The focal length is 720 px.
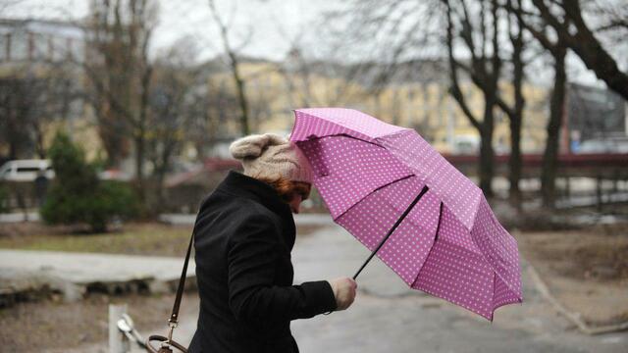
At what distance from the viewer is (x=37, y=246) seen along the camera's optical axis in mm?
16359

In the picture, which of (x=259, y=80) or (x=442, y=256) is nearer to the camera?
(x=442, y=256)

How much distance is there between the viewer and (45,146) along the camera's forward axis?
5284cm

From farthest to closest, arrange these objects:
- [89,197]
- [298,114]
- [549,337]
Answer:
[89,197] > [549,337] > [298,114]

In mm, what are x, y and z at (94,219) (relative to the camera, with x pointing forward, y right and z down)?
(19547, -5951, 1158)

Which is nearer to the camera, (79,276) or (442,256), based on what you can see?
(442,256)

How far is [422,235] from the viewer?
3318 mm

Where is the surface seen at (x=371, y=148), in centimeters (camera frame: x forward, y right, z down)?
(340, 27, -13)

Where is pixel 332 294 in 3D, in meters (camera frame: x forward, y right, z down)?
(2.56, 0.06, 0.42)

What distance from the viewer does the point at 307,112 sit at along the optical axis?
10.7 feet

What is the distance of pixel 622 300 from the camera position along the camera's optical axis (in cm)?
937

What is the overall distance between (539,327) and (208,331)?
624 cm

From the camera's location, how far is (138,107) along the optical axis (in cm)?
2820

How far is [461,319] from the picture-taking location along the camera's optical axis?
8.60 meters

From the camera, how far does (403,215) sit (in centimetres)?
322

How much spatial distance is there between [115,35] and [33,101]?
11.1 meters

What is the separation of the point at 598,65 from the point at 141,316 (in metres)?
7.15

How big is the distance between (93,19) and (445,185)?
2373 centimetres

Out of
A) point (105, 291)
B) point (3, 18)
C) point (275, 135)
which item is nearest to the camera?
point (275, 135)

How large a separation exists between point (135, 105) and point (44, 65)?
4355mm

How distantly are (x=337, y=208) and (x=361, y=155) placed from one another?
28cm

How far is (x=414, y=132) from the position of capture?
320 cm

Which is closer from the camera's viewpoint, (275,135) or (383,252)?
(275,135)
